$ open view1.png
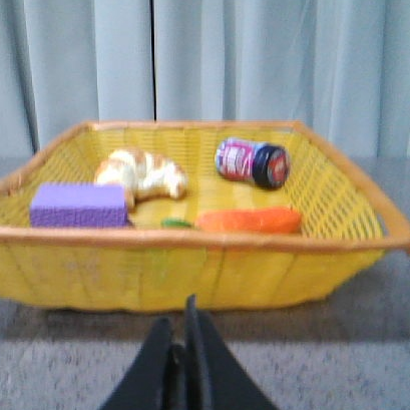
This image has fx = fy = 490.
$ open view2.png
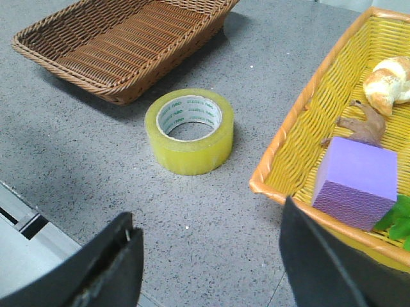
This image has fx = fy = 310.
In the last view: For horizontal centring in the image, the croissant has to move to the left.
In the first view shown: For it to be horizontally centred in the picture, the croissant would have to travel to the right.
